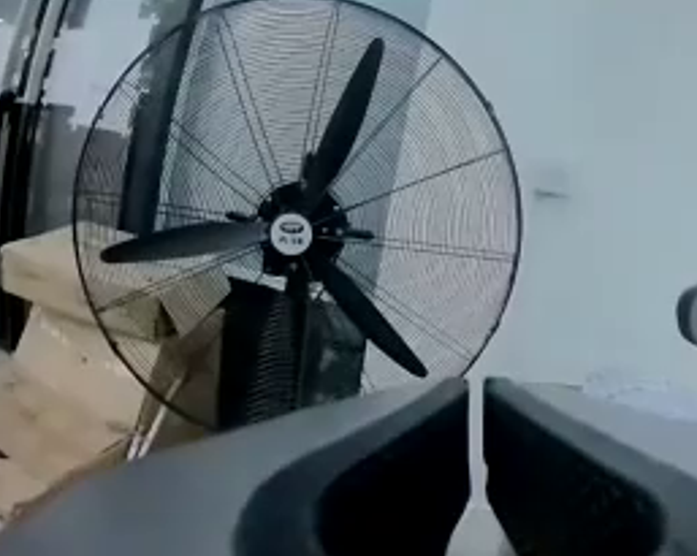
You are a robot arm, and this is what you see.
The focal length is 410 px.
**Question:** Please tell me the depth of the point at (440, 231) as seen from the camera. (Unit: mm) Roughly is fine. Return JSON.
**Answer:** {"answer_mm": 745}

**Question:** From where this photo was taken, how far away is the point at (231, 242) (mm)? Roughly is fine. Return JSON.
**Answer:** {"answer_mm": 673}

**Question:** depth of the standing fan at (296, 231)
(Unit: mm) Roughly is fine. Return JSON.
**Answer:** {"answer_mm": 626}

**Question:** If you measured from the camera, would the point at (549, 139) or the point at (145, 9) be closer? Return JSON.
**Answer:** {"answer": "point at (549, 139)"}

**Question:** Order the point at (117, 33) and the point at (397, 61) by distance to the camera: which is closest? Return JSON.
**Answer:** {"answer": "point at (397, 61)"}

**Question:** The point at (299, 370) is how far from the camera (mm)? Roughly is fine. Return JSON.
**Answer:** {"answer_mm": 837}

